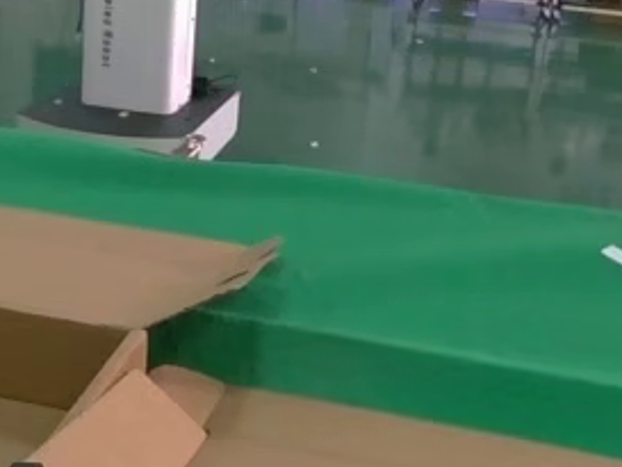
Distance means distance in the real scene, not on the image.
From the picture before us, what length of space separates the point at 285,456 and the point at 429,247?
0.880ft

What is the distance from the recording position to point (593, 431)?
0.488m

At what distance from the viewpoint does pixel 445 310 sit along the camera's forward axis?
58.8 centimetres

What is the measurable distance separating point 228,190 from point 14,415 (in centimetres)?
34.1

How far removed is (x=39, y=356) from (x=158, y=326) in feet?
0.233

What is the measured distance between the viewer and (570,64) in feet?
15.479

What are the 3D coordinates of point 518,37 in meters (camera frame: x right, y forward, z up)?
(1.216, 5.169, 1.151)

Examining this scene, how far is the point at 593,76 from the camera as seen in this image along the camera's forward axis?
14.896ft

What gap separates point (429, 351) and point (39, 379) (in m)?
0.214

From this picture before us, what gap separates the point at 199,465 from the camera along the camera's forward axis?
0.431 meters

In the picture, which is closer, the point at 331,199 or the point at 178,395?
the point at 178,395

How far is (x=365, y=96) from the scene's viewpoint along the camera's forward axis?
12.794 ft

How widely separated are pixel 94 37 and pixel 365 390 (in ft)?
7.359

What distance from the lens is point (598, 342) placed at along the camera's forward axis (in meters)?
0.565

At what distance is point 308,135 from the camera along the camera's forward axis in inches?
133.76

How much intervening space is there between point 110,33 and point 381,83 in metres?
1.825

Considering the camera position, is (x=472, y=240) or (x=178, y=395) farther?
(x=472, y=240)

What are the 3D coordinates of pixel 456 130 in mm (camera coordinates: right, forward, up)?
(583, 3576, 414)

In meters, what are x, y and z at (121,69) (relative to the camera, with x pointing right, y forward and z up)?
(-0.554, 2.568, 0.480)

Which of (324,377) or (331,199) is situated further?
(331,199)

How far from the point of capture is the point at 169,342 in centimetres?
51.8
